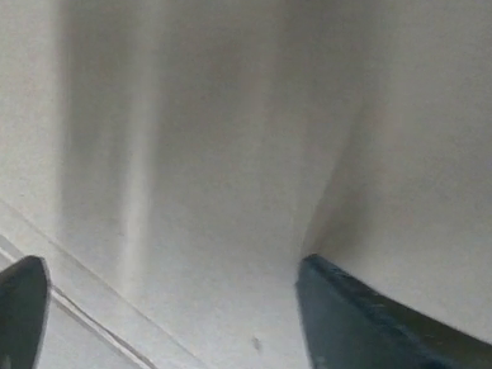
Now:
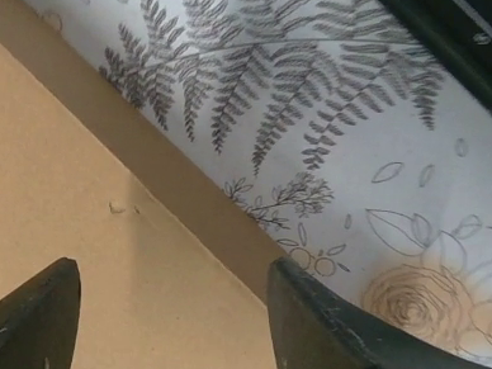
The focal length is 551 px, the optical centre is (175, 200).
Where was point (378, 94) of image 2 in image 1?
out of view
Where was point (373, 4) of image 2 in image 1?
out of view
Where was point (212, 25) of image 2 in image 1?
out of view
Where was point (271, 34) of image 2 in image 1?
out of view
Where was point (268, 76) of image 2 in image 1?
out of view
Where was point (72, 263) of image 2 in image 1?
on the gripper
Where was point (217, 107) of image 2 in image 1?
out of view
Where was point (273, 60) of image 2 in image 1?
out of view
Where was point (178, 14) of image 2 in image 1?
out of view
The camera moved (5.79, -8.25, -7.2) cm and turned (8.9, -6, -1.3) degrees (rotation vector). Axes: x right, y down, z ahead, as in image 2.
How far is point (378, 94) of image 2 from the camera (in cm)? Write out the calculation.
Match in image 1: out of view, so can't triangulate
Estimated depth ≈ 19.9 cm
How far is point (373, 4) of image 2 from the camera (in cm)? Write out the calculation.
Match in image 1: out of view, so can't triangulate
Estimated depth ≈ 19.3 cm
